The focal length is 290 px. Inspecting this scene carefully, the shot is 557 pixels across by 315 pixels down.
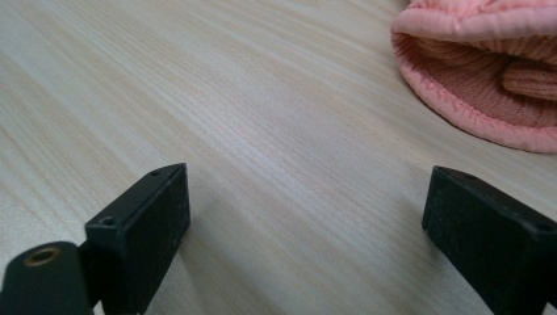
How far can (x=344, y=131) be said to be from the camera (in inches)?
4.72

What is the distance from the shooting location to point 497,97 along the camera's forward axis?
0.11 metres

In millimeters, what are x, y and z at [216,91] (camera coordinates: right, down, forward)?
(-28, -30, 131)

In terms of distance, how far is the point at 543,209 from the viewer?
0.10m

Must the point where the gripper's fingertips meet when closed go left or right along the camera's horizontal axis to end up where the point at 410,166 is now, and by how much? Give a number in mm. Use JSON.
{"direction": "right", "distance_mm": 43}

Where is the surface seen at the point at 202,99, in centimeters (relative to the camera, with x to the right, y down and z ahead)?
(-3.4, -2.6, 12.9)

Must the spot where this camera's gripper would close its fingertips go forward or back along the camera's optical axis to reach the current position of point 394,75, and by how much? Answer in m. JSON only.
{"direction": "forward", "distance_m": 0.022}

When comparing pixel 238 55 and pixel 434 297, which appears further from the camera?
pixel 238 55

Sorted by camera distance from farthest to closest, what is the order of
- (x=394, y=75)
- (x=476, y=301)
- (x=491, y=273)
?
1. (x=394, y=75)
2. (x=476, y=301)
3. (x=491, y=273)

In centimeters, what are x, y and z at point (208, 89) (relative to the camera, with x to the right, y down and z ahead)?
(-3.2, -3.1, 13.1)

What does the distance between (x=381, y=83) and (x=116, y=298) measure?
0.13 meters

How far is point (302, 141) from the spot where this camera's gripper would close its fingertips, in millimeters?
14

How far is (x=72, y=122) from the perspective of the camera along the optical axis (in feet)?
0.40

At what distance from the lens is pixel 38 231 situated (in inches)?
3.96

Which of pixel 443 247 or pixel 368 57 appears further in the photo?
pixel 368 57

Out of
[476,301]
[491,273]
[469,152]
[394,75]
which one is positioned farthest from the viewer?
[394,75]

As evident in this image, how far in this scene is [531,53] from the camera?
3.55 inches

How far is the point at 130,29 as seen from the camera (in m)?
0.15

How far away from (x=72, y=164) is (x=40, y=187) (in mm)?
13

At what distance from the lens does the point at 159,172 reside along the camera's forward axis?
7.7 centimetres

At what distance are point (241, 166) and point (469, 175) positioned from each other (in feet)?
0.25

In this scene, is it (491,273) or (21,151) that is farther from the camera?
(21,151)

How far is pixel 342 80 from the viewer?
13.3cm

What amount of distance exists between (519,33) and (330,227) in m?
0.08

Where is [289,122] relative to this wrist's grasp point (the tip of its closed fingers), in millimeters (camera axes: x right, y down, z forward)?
(-4, -21, 10)

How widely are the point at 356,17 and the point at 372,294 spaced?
13.7cm

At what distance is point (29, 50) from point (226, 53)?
0.10 m
